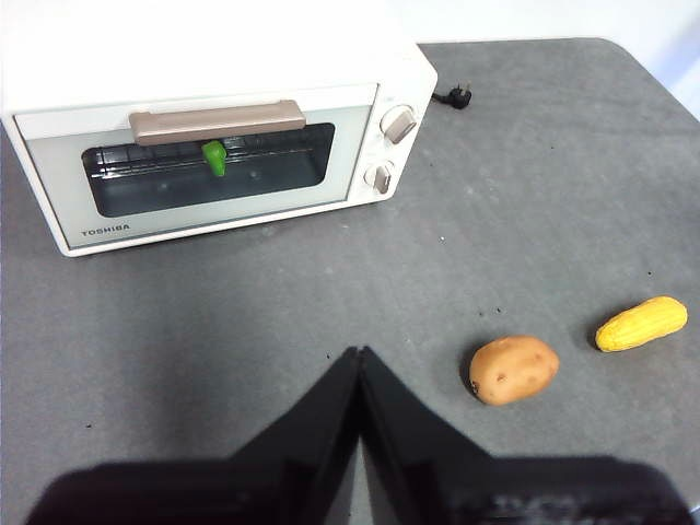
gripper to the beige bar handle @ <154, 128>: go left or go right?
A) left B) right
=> A) left
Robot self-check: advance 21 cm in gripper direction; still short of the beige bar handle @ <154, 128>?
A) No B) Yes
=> B) Yes
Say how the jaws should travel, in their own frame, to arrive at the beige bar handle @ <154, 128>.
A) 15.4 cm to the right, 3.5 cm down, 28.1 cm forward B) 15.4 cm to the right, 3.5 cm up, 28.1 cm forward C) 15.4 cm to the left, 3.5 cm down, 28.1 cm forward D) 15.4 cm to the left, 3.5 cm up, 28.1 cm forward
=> D) 15.4 cm to the left, 3.5 cm up, 28.1 cm forward
